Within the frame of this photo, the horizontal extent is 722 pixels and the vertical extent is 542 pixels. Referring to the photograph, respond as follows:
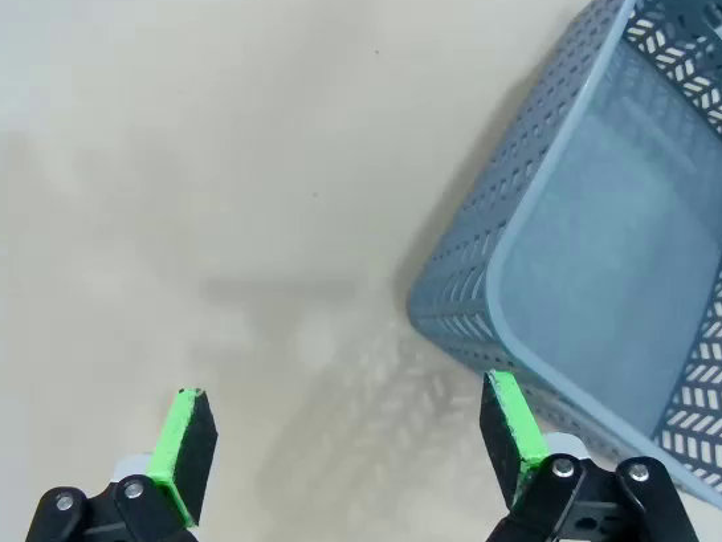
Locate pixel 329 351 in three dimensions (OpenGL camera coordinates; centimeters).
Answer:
(-1.7, -4.2, -24.7)

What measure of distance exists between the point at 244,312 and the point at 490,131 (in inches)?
7.01

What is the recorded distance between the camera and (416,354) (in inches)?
10.05

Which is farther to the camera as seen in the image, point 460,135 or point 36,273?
point 460,135

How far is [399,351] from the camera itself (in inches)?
9.98

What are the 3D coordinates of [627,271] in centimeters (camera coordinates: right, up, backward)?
(17.4, 0.0, -28.2)

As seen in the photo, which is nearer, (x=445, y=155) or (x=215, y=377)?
(x=215, y=377)

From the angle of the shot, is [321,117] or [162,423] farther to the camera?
[321,117]

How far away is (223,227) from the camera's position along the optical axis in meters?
0.244

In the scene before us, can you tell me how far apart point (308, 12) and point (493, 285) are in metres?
0.220

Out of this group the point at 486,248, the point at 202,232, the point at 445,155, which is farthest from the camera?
the point at 445,155

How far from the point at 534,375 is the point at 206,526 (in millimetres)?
191

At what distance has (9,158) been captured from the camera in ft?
0.733

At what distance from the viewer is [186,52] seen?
9.80 inches

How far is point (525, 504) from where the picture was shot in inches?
3.23

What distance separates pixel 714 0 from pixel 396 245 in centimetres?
28.1

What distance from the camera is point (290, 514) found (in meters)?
0.234

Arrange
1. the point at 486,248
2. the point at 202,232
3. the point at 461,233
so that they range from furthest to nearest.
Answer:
1. the point at 202,232
2. the point at 461,233
3. the point at 486,248

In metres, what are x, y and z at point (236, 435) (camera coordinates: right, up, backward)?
(-0.064, -0.085, -0.234)

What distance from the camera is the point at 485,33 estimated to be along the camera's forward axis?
11.30 inches

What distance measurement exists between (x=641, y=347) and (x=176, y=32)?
35.4 centimetres

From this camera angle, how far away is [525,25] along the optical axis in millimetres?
294

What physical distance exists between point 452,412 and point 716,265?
0.243 m
